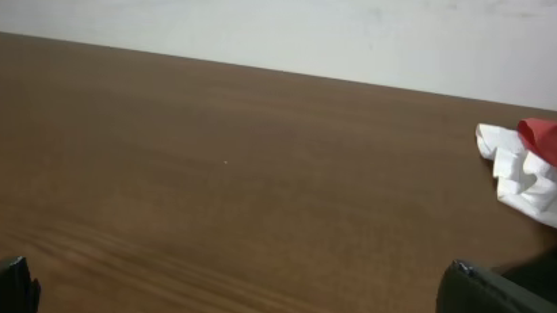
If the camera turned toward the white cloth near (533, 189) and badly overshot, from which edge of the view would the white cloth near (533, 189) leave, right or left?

left

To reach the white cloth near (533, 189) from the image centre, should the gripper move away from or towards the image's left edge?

away from

